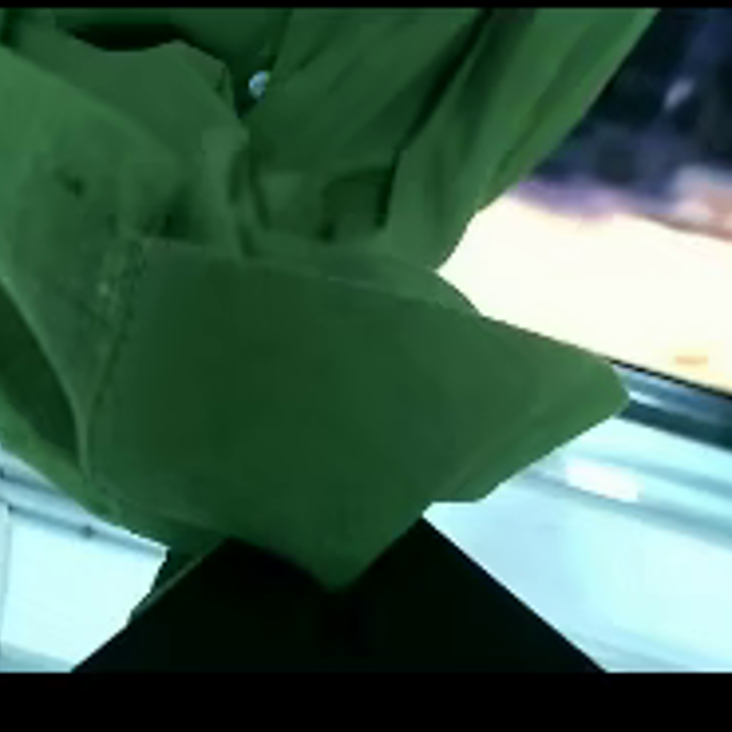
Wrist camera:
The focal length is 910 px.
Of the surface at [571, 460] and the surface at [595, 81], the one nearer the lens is the surface at [595, 81].
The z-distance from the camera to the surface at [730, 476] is 42cm.
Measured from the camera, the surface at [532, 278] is 40cm away.
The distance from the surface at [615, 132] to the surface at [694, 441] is 14cm.
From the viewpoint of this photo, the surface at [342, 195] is 35cm away.
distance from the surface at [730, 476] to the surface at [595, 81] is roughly 20cm
